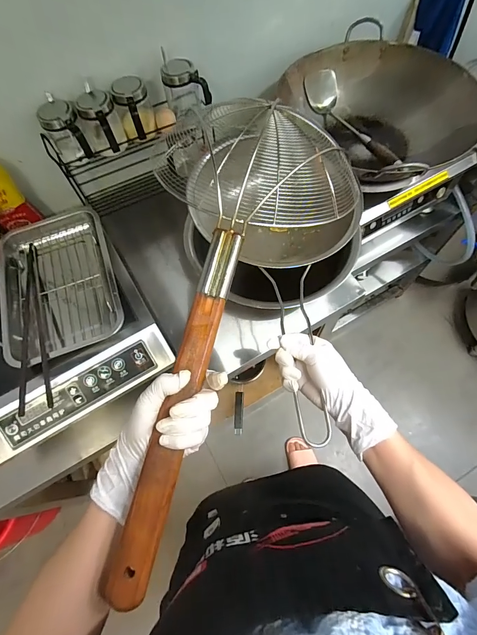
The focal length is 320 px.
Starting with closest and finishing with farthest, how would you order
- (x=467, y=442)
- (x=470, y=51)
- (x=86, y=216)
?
(x=86, y=216), (x=470, y=51), (x=467, y=442)

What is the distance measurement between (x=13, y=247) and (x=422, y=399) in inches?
57.80

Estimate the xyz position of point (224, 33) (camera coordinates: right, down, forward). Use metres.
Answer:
(-0.043, -0.885, 1.009)

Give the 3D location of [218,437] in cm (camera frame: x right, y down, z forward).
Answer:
(-7.9, 46.9, 126.8)

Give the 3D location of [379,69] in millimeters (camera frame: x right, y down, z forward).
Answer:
(352, -621, 810)

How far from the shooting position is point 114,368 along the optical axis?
58.8cm

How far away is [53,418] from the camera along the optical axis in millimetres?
563

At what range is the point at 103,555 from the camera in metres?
0.305

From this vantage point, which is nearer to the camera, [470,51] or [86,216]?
[86,216]

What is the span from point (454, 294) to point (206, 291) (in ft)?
5.026

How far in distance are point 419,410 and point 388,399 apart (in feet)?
0.408

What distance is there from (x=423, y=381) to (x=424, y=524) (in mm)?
1172

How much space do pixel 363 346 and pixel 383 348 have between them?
0.295ft

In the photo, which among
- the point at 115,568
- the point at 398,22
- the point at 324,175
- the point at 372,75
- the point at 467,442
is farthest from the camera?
the point at 467,442

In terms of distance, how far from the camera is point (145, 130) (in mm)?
708

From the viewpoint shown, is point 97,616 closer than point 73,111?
Yes

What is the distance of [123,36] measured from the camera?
0.754 meters

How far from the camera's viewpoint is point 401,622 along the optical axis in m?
0.214

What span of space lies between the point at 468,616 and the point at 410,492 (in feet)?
0.433

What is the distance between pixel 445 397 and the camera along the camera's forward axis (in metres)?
1.324

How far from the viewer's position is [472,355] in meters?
1.354

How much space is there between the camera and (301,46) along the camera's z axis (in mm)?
1042

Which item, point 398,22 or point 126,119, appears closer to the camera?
point 126,119
